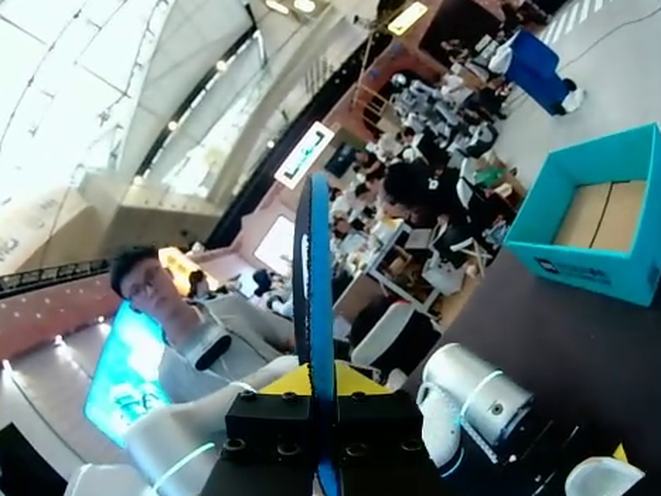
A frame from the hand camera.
1. Give me the range from the camera to the spot at (176,231).
(A) 10.55 m
(B) 17.51 m
(C) 6.36 m
(C) 6.36 m
2. In terms of distance to the camera, which is greater: the spot at (438,102) or the spot at (573,301)?
(A) the spot at (438,102)
(B) the spot at (573,301)
(A) the spot at (438,102)
3. What's the distance to the spot at (188,138) from the camera position?
(A) 5.29 m
(B) 11.61 m
(A) 5.29 m
